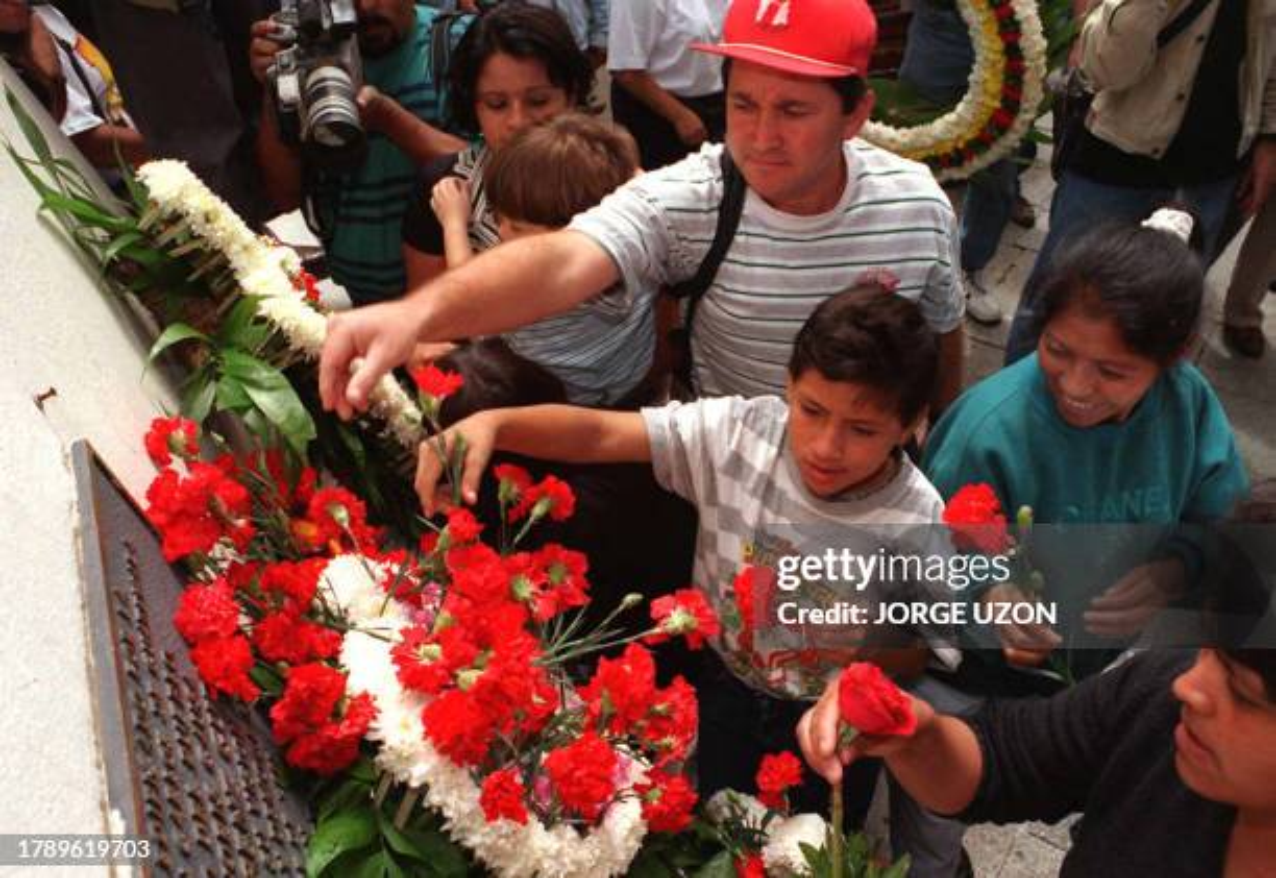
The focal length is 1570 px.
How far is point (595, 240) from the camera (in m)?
2.184
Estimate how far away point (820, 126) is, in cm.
223.0
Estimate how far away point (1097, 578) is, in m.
2.165
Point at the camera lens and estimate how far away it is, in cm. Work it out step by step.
Position in the image: (332, 119)
Opposite edges: (324, 67), (340, 169)
Span in the image = √((340 − 324)² + (169 − 67)²) = 103 px
Real span ≈ 17.3 cm
Depth = focal length × real span / span in the image = 1570 × 17.3 / 103 = 263.7 cm
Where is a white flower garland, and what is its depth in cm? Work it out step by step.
Position in the image: (267, 280)
Opposite edges: (151, 161), (422, 439)
Span in the image = √((422 − 151)² + (439 − 161)²) = 388 px
Real span ≈ 53.6 cm
Depth = focal length × real span / span in the image = 1570 × 53.6 / 388 = 216.9 cm
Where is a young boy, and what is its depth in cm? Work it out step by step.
Position in the image: (764, 501)
Opposite edges: (701, 789), (864, 288)
Span in the image = √((864 − 701)² + (789 − 288)²) = 527 px
Real span ≈ 71.2 cm
Depth = focal length × real span / span in the image = 1570 × 71.2 / 527 = 212.1 cm
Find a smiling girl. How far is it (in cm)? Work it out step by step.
Position in the image: (1103, 434)
Opposite edges: (1074, 672), (1129, 226)
Span in the image = √((1129 − 1074)² + (672 − 226)²) = 449 px
Real span ≈ 62.1 cm
Depth = focal length × real span / span in the image = 1570 × 62.1 / 449 = 217.1 cm
